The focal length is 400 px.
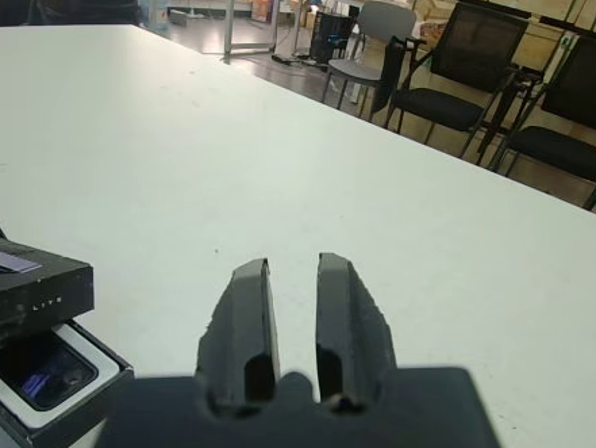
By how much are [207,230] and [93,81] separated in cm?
40.2

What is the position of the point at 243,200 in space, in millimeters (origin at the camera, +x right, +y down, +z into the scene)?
(-51, -21, 390)

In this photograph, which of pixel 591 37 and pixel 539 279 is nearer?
pixel 539 279

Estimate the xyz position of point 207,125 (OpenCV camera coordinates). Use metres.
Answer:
(-0.117, -0.126, 0.547)

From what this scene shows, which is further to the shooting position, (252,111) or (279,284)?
(252,111)

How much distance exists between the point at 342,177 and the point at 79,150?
10.91 inches

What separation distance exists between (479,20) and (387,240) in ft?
8.56

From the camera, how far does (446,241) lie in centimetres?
39.3

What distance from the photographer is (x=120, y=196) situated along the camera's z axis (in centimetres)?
35.5

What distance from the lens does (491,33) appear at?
2442 millimetres

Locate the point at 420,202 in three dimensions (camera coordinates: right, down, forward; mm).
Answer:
(138, -24, 457)

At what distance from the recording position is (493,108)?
7.851 ft

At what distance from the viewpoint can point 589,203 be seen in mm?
2095

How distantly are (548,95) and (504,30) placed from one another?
44.6 centimetres

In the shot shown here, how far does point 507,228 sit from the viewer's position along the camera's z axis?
1.448 feet

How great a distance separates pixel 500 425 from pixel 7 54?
793 millimetres

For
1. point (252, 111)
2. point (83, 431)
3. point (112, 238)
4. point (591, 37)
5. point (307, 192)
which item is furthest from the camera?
point (591, 37)

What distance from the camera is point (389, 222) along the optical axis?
40.5 cm

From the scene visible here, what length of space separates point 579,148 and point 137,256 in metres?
2.39

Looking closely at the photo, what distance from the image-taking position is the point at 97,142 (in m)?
0.44

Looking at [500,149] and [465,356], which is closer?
[465,356]

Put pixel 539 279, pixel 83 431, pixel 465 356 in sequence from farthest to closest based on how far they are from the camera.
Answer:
pixel 539 279
pixel 465 356
pixel 83 431

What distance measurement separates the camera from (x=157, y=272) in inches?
10.93
